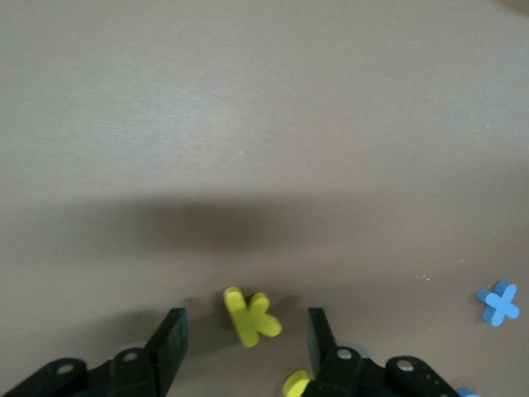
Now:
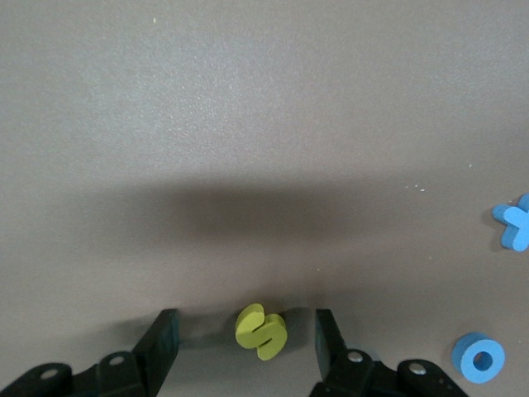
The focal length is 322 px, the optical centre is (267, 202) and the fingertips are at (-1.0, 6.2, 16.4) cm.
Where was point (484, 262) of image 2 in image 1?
[470, 333]
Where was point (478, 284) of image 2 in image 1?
[465, 350]
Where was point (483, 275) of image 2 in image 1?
[469, 342]
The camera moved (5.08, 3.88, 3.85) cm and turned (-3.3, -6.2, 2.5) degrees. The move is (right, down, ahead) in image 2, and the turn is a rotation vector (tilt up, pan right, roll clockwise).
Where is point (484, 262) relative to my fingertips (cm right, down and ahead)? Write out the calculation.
Match in image 1: (470, 333)
Lens distortion: small
With the camera's turn undone = (470, 333) rotated by (3.3, 6.2, -2.5) degrees = (523, 311)
Shift in y = 311 - 262 = 49 px
Pixels from centre = 311 - 202 = 109 px
Depth = (focal length · move down - pixels from centre · move ahead) / shift = (322 · 3.88 - 109 · 3.85) / 49 = (1249.36 - 419.65) / 49 = 829.71 / 49 = 16.9 cm
Right of the camera ≈ 11.6 cm
Down from the camera ≈ 3.2 cm
From the fingertips = (right, down, depth) - fingertips = (11.6, 3.2, 16.9) - (-1.0, 6.2, 16.4) = (12.6, -3.0, 0.5) cm
Would the fingertips close on that exact spot? no
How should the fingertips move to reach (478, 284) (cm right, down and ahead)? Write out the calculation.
Match in image 1: (465, 350)
Lens distortion: small
With the camera's turn undone = (465, 350) rotated by (3.3, 6.2, -2.5) degrees = (517, 329)
Shift in y = 329 - 284 = 45 px
Pixels from centre = 329 - 202 = 127 px
Depth = (focal length · move down - pixels from centre · move ahead) / shift = (322 · 3.88 - 127 · 3.85) / 45 = (1249.36 - 488.95) / 45 = 760.41 / 45 = 16.9 cm
Right of the camera ≈ 11.2 cm
Down from the camera ≈ 4.4 cm
From the fingertips = (right, down, depth) - fingertips = (11.2, 4.4, 16.9) - (-1.0, 6.2, 16.4) = (12.2, -1.8, 0.5) cm
Would the fingertips close on that exact spot? no
